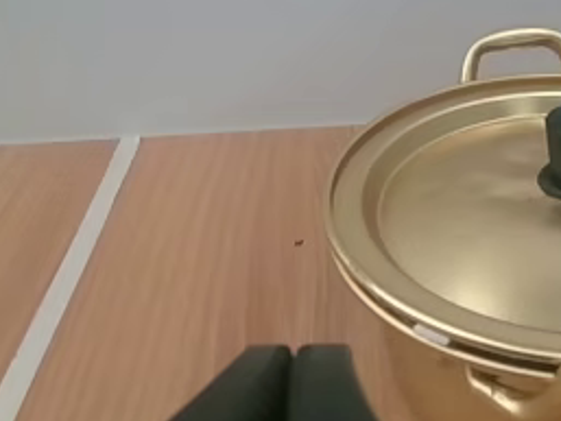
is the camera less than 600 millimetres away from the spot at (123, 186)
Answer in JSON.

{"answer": true}

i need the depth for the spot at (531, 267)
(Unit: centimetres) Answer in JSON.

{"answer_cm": 24.8}

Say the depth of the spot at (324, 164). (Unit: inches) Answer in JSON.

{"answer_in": 18.3}

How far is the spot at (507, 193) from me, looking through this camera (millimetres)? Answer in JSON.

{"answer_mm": 276}

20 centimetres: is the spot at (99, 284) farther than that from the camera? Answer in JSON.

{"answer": true}

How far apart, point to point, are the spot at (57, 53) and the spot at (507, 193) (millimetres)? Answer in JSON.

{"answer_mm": 304}

